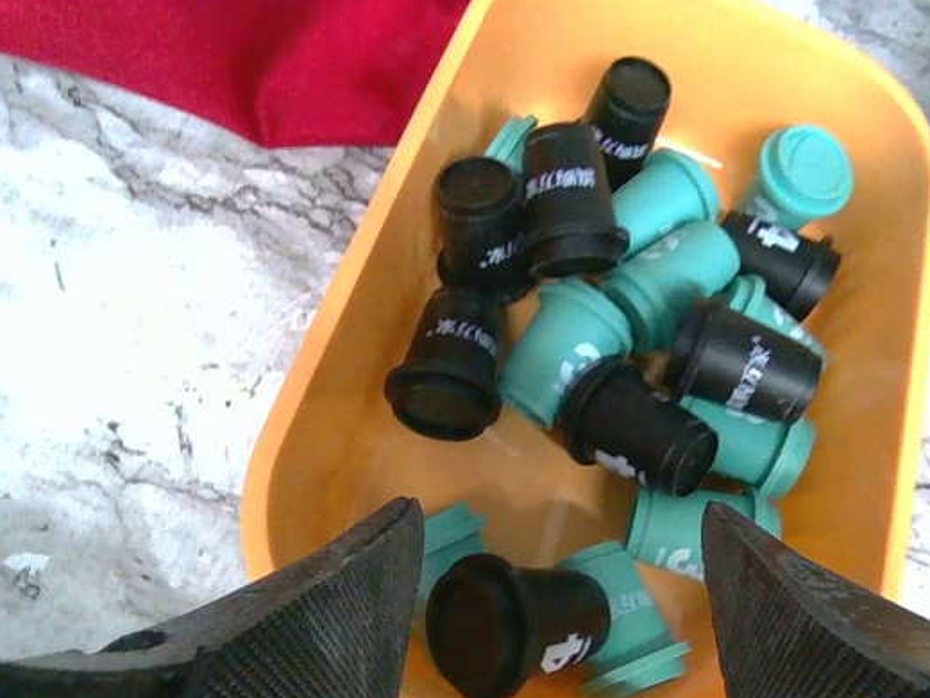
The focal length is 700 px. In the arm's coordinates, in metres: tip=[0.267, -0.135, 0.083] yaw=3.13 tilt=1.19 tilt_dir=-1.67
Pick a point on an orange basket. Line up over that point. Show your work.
Orange basket: at (750, 70)
Spot straight below the gripper: (494, 560)
Error right in the picture ~ 0.082 m
Error up in the picture ~ 0.173 m
Picture right, in the arm's axes = (cos(yaw), sin(yaw)) = (cos(3.13), sin(3.13)) = (-1.000, 0.012)
Picture up, in the arm's axes = (-sin(yaw), cos(yaw)) = (-0.012, -1.000)
Move = error right * picture right + error up * picture up = 0.082 * (-1.000, 0.012) + 0.173 * (-0.012, -1.000) = (-0.084, -0.172) m
New position = tip + move = (0.267, -0.135) + (-0.084, -0.172) = (0.183, -0.307) m
Distance to move = sqrt((-0.084)**2 + (-0.172)**2) = 0.191 m
Lined up before moving (within 0.02 m)? 0.191 >= 0.02, so no
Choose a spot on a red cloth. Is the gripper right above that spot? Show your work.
Red cloth: at (288, 70)
Spot straight below the gripper: (494, 560)
Error right in the picture ~ -0.082 m
Error up in the picture ~ 0.172 m
Picture right, in the arm's axes = (cos(yaw), sin(yaw)) = (cos(3.13), sin(3.13)) = (-1.000, 0.012)
Picture up, in the arm's axes = (-sin(yaw), cos(yaw)) = (-0.012, -1.000)
Move = error right * picture right + error up * picture up = -0.082 * (-1.000, 0.012) + 0.172 * (-0.012, -1.000) = (0.080, -0.173) m
New position = tip + move = (0.267, -0.135) + (0.080, -0.173) = (0.347, -0.308) m
Distance to move = sqrt(0.080**2 + (-0.173)**2) = 0.191 m
Lined up (within 0.02 m)? 0.191 >= 0.02, so no
